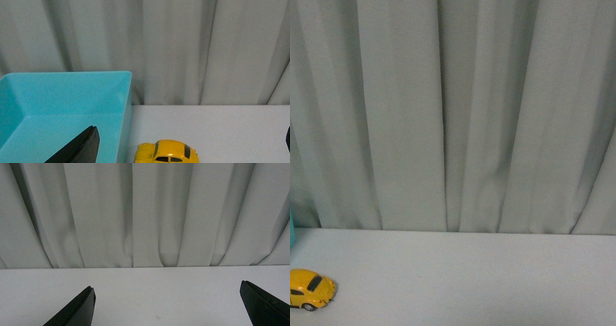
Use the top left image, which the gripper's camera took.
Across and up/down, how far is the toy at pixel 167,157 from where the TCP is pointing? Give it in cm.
Left: 1.1 cm, down: 21.7 cm.
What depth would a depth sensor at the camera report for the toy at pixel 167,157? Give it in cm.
36.2 cm.
